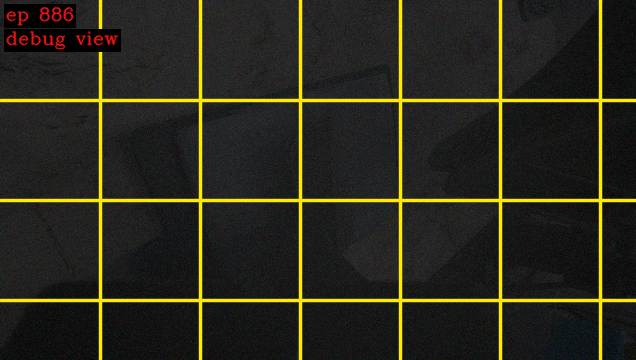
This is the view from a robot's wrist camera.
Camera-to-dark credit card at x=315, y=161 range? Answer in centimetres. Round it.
16cm
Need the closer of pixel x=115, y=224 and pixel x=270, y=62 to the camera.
Pixel x=115, y=224
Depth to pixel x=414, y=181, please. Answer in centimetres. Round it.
26cm
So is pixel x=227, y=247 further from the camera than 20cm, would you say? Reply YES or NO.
NO
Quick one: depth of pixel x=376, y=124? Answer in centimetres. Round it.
20cm
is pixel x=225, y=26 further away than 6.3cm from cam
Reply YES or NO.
YES
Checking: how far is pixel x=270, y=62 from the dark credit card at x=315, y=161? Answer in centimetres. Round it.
5cm
